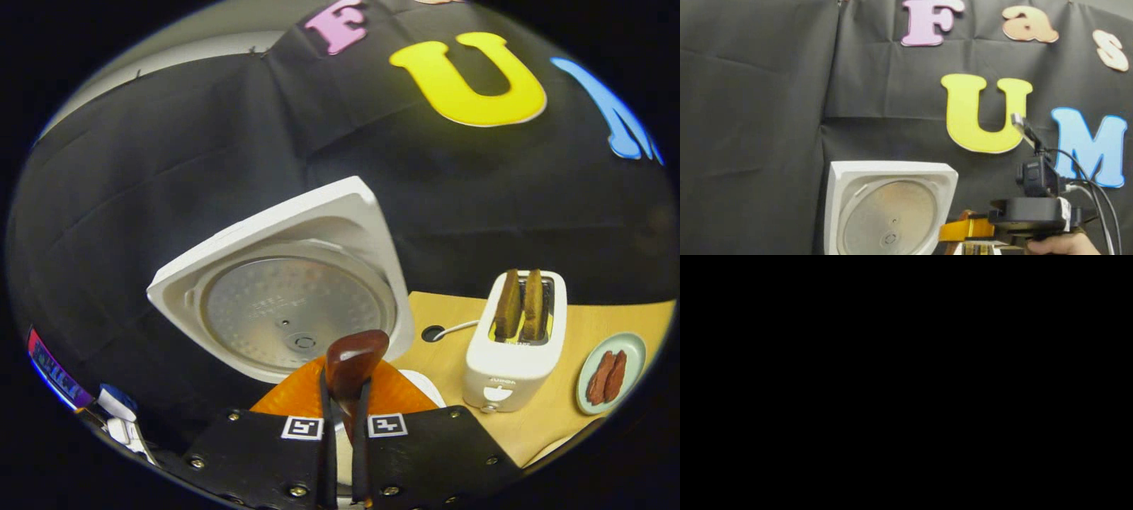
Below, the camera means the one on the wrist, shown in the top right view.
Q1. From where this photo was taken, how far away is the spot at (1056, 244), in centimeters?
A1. 19.0 centimeters.

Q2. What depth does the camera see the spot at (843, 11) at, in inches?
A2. 46.6 inches.

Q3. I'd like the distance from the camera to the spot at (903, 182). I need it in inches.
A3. 15.6 inches.

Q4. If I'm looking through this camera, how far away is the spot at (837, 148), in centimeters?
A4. 101.2 centimeters.

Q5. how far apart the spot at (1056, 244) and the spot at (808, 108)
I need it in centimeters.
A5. 96.5 centimeters.

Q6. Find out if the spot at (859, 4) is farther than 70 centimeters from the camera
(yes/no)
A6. Yes.

